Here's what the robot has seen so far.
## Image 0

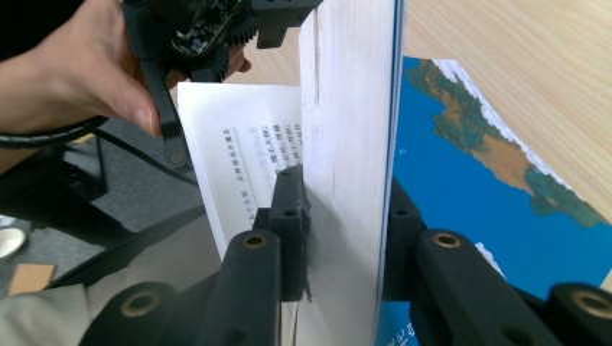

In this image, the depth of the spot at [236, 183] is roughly 147 mm.
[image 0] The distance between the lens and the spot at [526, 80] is 290 mm.
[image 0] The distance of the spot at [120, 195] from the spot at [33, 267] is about 414 mm.
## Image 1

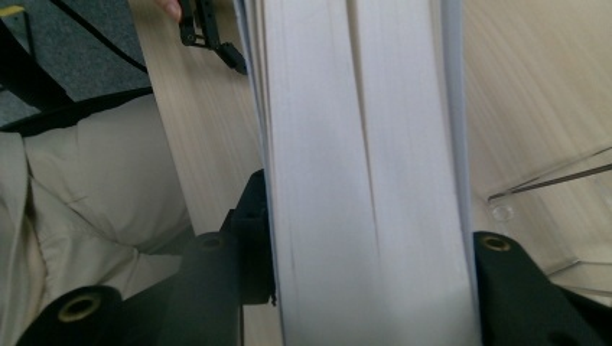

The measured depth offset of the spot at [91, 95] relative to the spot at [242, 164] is 790 mm.
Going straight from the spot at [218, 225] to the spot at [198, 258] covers 237 mm.
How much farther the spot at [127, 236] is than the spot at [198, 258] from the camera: 324 mm.
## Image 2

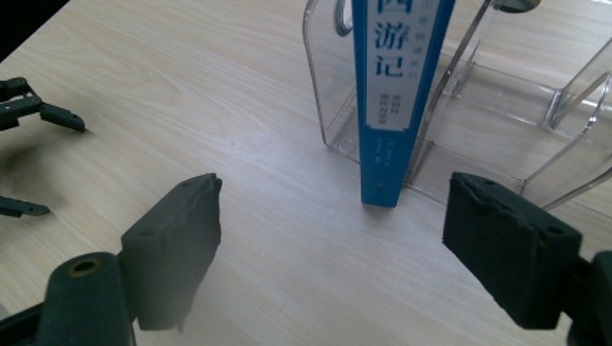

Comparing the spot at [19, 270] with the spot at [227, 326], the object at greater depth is the spot at [19, 270].
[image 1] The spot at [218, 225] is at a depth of 298 mm.
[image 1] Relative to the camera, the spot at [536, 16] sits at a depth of 339 mm.
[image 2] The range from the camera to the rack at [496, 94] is 279 mm.
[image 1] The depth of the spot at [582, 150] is 300 mm.
